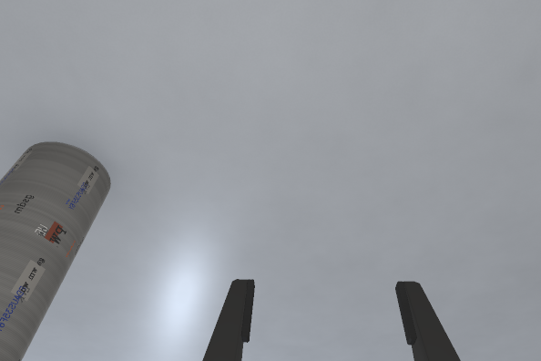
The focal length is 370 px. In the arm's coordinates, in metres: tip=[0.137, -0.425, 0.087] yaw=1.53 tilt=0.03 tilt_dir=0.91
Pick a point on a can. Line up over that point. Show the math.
Can: at (41, 237)
Spot straight below the gripper: (310, 109)
Gap right in the picture ≈ -0.135 m
Gap up in the picture ≈ -0.029 m
Picture right, in the arm's axes = (cos(yaw), sin(yaw)) = (cos(1.53), sin(1.53)) = (0.041, 0.999)
Picture up, in the arm's axes = (-sin(yaw), cos(yaw)) = (-0.999, 0.041)
Move = gap right × picture right + gap up × picture up = -0.135 × (0.041, 0.999) + (-0.029) × (-0.999, 0.041) = (0.023, -0.136) m
Goal = tip + move = (0.137, -0.425) + (0.023, -0.136) = (0.160, -0.561) m
Length of the move = √(0.023² + (-0.136)²) = 0.138 m
Lined up before the move (within 0.02 m)? 0.138 ≥ 0.02, so no
